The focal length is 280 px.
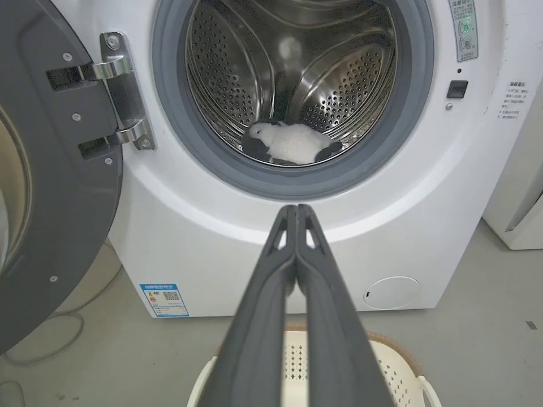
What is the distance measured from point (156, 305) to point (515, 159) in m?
0.938

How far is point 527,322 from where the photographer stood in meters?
0.545

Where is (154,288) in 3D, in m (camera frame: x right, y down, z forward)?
(-0.221, 0.161, 0.553)

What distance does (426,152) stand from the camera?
37.8cm

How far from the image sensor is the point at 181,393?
1.699 feet

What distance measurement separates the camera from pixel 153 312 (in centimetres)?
60.7

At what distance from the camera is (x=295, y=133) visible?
55.9 cm

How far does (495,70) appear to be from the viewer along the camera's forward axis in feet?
0.964

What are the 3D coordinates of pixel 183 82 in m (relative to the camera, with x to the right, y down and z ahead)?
(-0.112, -0.155, 0.361)

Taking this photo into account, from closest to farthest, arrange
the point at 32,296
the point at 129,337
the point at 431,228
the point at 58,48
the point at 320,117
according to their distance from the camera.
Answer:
1. the point at 58,48
2. the point at 32,296
3. the point at 431,228
4. the point at 129,337
5. the point at 320,117

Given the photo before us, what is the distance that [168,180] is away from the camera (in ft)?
1.409

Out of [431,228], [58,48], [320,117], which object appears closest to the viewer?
[58,48]

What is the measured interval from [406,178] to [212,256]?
0.344 meters

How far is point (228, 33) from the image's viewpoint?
0.652 meters

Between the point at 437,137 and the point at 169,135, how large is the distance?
37.3 centimetres

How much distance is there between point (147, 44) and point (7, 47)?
0.417ft

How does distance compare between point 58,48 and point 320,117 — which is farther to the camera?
point 320,117

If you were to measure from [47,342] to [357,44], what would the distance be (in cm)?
96.8

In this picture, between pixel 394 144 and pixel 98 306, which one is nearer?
pixel 394 144

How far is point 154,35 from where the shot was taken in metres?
0.318

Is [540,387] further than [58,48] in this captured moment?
Yes

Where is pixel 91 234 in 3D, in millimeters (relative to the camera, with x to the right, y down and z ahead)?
(-221, 39, 363)

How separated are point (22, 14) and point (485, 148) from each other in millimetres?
526
